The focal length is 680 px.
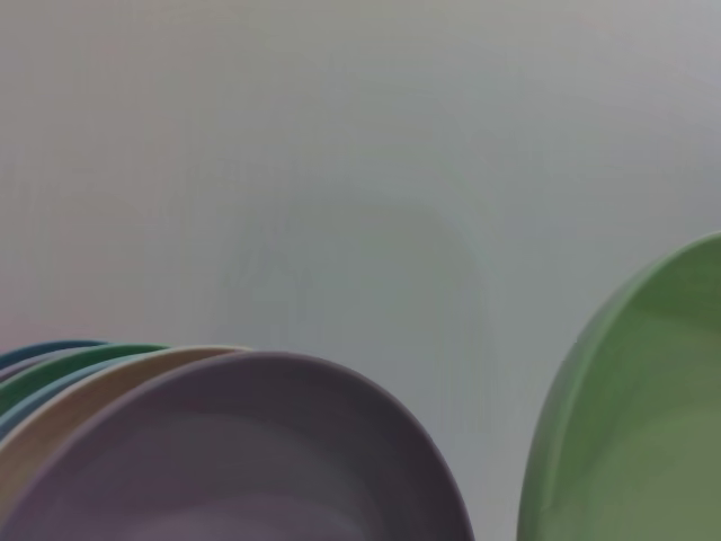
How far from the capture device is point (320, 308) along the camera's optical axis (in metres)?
0.421

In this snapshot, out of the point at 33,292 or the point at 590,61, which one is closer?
the point at 33,292

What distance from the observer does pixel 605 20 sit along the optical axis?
0.522m

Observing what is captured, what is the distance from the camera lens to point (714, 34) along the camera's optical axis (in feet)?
1.833

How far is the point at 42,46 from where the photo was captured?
379 mm

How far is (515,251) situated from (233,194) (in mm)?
197

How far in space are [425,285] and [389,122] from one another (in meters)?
0.110

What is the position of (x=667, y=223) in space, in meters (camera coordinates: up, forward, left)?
(0.037, 0.516, -0.234)

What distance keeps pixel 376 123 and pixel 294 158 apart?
6.3 centimetres

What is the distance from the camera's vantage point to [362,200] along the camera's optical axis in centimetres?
43.9

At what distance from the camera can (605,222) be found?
0.500 meters

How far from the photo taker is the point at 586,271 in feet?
1.607

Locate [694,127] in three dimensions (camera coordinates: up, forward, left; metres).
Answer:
(0.113, 0.538, -0.265)

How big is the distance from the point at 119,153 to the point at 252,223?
3.27 inches

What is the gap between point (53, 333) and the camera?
361 mm

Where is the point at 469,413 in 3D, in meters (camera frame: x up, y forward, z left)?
(-0.091, 0.449, -0.076)

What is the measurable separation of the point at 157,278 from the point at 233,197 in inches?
2.59

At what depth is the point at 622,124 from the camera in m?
0.516

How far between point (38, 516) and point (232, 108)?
28.3 cm

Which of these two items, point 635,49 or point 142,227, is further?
point 635,49

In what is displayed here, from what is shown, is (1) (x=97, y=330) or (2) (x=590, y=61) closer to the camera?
(1) (x=97, y=330)
